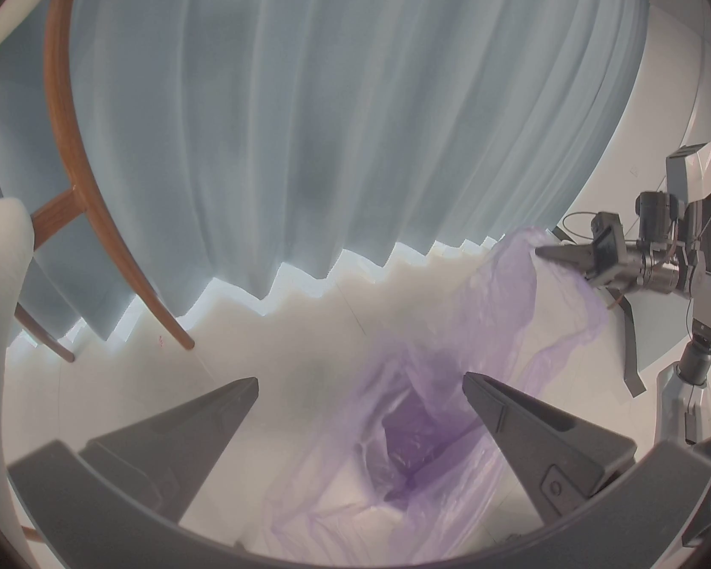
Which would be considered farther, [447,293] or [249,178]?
[447,293]

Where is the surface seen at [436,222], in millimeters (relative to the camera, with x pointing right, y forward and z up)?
(260, 669, 198)

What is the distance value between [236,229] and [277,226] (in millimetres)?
124

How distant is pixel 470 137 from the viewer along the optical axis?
47.6 centimetres

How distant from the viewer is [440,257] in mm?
866

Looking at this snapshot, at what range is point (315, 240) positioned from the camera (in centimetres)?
46.9

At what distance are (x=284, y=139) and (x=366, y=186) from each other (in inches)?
9.36

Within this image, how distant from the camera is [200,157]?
0.847 ft

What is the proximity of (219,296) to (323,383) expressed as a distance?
0.325m

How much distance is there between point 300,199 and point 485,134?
0.511 meters

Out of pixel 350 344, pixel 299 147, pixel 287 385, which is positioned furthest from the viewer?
pixel 350 344

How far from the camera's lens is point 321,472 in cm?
31.2

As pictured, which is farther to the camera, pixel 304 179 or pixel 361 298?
pixel 361 298

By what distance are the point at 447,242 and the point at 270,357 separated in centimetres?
76.2

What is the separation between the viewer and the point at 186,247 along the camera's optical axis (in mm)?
361

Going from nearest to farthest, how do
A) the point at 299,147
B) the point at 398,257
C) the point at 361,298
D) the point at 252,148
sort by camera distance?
1. the point at 252,148
2. the point at 299,147
3. the point at 361,298
4. the point at 398,257

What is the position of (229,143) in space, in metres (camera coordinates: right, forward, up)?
(-0.168, 0.234, 0.184)

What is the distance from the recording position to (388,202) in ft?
1.699

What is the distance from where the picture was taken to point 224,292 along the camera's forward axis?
0.503 metres

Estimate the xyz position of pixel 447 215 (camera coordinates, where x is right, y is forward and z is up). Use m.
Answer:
(0.293, 0.645, 0.214)

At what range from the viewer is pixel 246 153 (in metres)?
0.240

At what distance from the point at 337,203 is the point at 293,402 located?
0.392 meters

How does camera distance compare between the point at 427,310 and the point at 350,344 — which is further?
the point at 427,310
